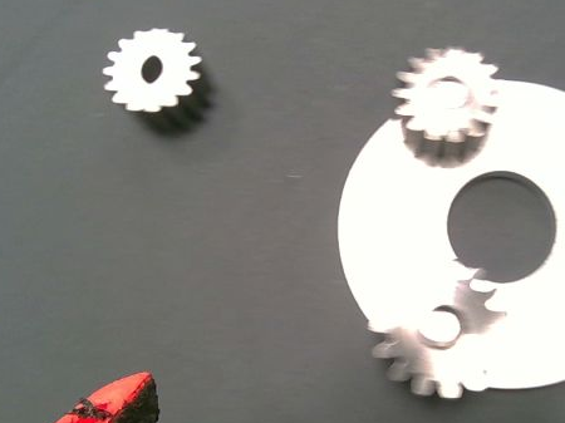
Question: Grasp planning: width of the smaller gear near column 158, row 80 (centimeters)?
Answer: 4.6 centimeters

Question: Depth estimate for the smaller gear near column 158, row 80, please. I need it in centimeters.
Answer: 21.8 centimeters

